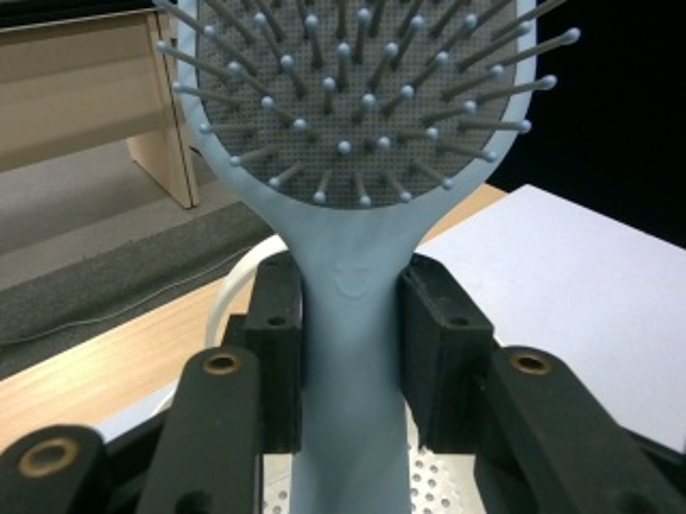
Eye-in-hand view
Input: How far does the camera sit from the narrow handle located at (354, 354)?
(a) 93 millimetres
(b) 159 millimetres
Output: a
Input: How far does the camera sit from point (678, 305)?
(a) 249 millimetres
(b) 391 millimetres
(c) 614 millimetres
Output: b
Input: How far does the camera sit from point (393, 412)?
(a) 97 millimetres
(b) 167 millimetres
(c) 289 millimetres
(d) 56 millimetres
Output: a
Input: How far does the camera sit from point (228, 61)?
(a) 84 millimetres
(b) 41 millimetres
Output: a
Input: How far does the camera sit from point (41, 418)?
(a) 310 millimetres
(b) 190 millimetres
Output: a
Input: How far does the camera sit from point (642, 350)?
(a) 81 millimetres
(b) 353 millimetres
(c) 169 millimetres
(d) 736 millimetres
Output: b
